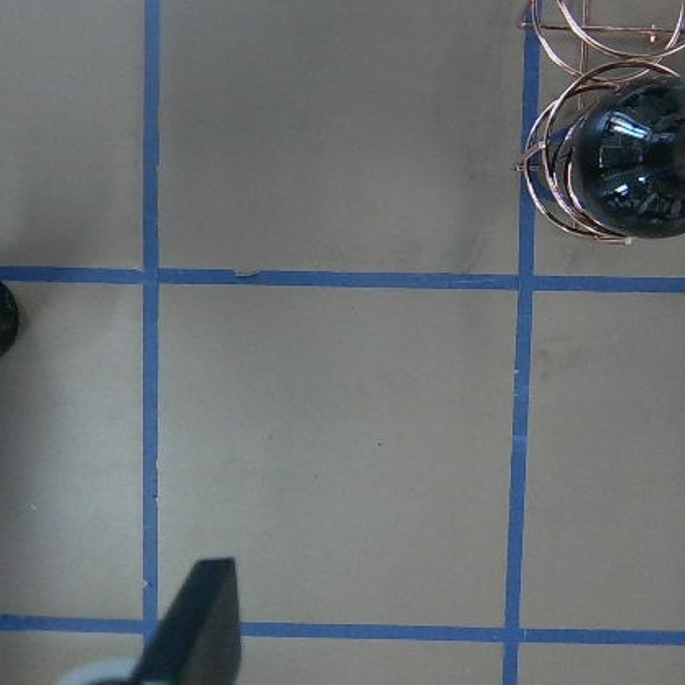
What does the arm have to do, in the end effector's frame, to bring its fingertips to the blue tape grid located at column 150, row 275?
left by 182 mm, up by 37 mm and forward by 344 mm
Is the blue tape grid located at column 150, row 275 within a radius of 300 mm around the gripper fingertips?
no
